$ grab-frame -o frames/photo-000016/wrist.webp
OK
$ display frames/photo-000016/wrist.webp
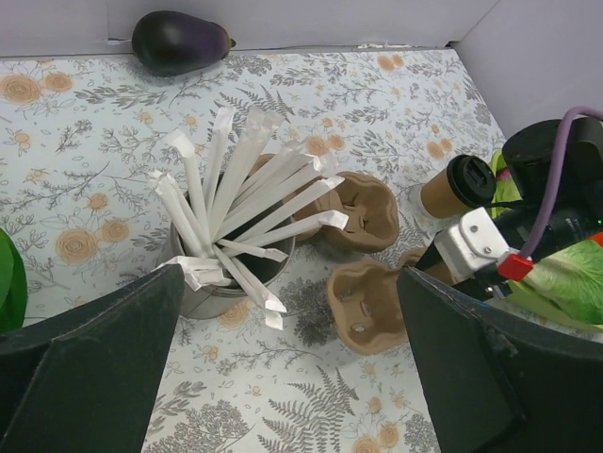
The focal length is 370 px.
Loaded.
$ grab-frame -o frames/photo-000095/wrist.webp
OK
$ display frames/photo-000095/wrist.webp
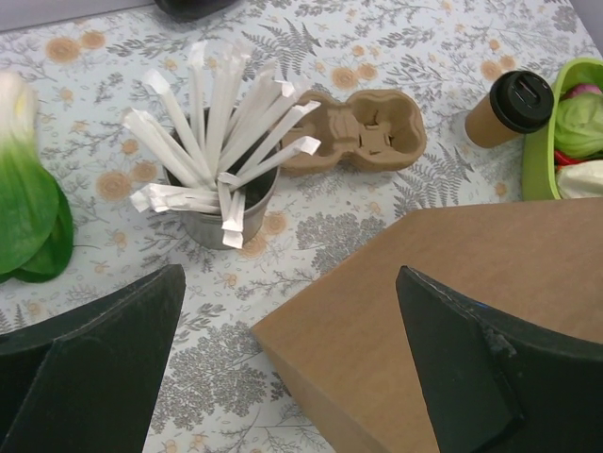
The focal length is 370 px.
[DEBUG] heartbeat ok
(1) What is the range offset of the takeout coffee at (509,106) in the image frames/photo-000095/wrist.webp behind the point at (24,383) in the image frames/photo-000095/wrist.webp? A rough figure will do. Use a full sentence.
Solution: Taking the point at (24,383) in the image frames/photo-000095/wrist.webp as the reference, the takeout coffee at (509,106) in the image frames/photo-000095/wrist.webp is farther away by 408 millimetres.
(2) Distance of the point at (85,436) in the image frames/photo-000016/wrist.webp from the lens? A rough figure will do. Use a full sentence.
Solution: The distance between the lens and the point at (85,436) in the image frames/photo-000016/wrist.webp is 82 millimetres.
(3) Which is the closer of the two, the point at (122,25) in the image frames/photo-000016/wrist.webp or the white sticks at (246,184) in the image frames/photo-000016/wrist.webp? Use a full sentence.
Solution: Of the two, the point at (122,25) in the image frames/photo-000016/wrist.webp and the white sticks at (246,184) in the image frames/photo-000016/wrist.webp, the one nearest the camera is the white sticks at (246,184) in the image frames/photo-000016/wrist.webp.
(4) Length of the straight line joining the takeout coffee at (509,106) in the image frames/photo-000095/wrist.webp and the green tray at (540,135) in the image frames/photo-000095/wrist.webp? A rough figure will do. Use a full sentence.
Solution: Measured point to point, the takeout coffee at (509,106) in the image frames/photo-000095/wrist.webp and the green tray at (540,135) in the image frames/photo-000095/wrist.webp are 92 millimetres apart.
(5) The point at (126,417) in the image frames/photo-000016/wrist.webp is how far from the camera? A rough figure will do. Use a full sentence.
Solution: Seen from the camera, the point at (126,417) in the image frames/photo-000016/wrist.webp lies at a depth of 101 millimetres.
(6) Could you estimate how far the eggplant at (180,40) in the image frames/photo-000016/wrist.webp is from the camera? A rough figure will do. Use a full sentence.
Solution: The picture puts the eggplant at (180,40) in the image frames/photo-000016/wrist.webp at a depth of 465 millimetres.
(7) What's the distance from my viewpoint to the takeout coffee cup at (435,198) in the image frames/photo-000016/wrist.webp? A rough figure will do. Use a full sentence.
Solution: The scene depth at the takeout coffee cup at (435,198) in the image frames/photo-000016/wrist.webp is 589 millimetres.
